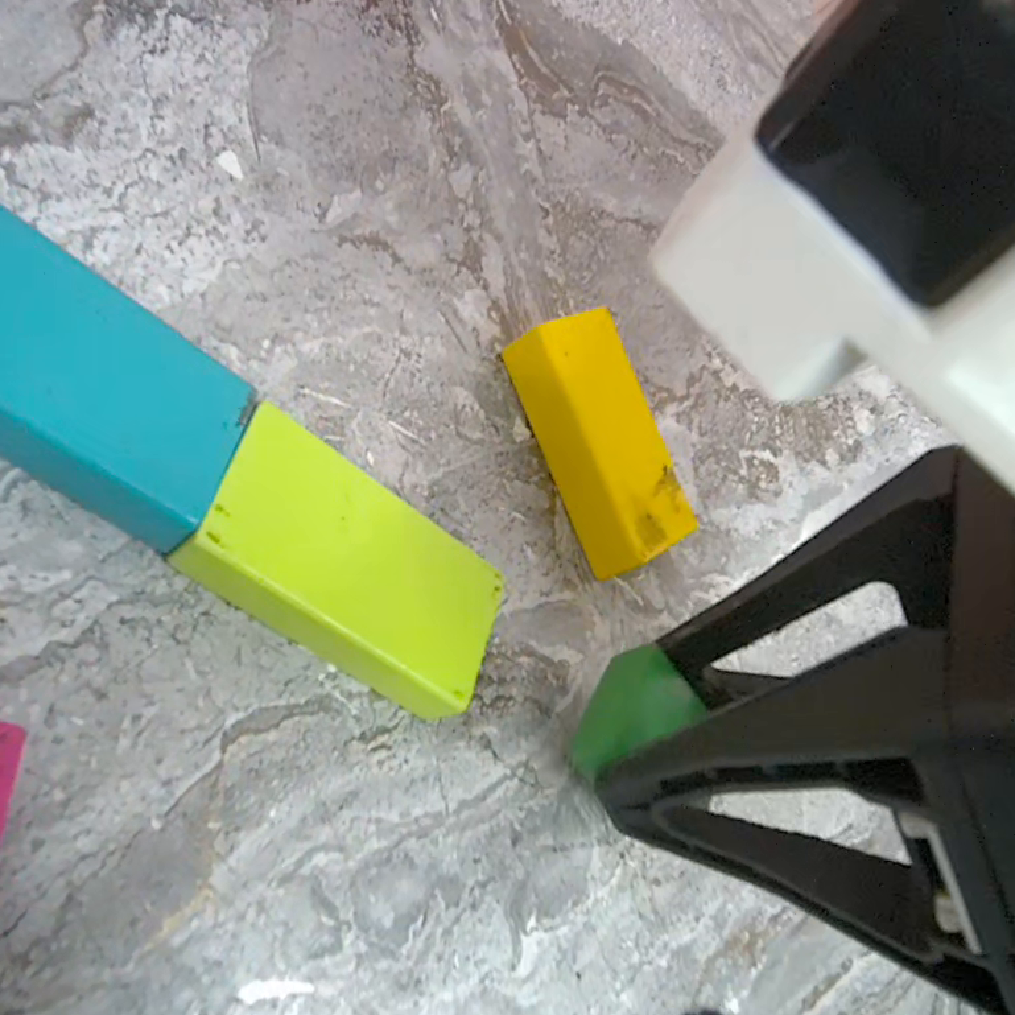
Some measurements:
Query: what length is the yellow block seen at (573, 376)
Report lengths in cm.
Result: 5.8 centimeters
